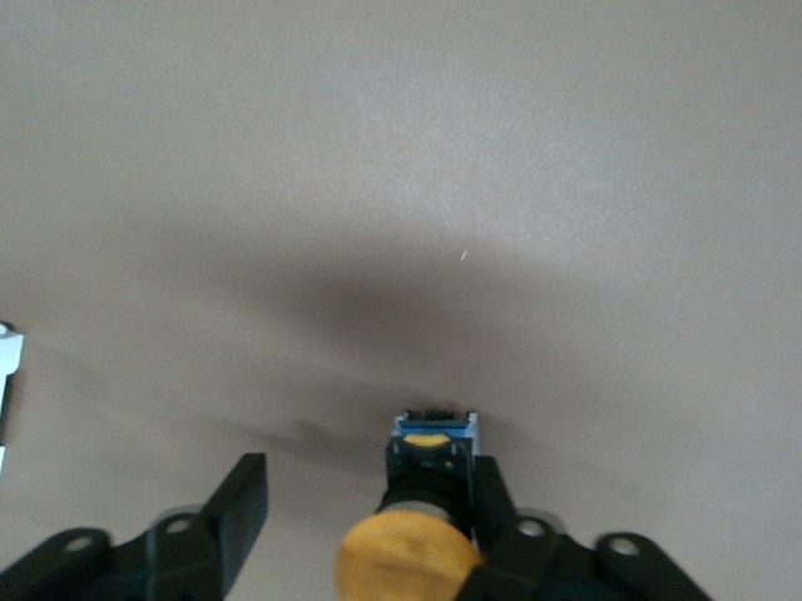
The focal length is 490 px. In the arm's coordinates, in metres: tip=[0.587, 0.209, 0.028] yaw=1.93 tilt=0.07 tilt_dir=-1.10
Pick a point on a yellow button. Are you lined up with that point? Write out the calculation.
Yellow button: at (422, 517)
Spot straight below the gripper: (372, 478)
Error right in the picture ≈ 0.018 m
Error up in the picture ≈ 0.004 m
Picture right, in the arm's axes = (cos(yaw), sin(yaw)) = (cos(1.93), sin(1.93)) = (-0.352, 0.936)
Picture up, in the arm's axes = (-sin(yaw), cos(yaw)) = (-0.936, -0.352)
Move = error right × picture right + error up × picture up = 0.018 × (-0.352, 0.936) + 0.004 × (-0.936, -0.352) = (-0.010, 0.015) m
New position = tip + move = (0.587, 0.209) + (-0.010, 0.015) = (0.577, 0.224) m
Distance to move = √((-0.010)² + 0.015²) = 0.018 m
Lined up (within 0.02 m)? 0.018 < 0.02, so yes
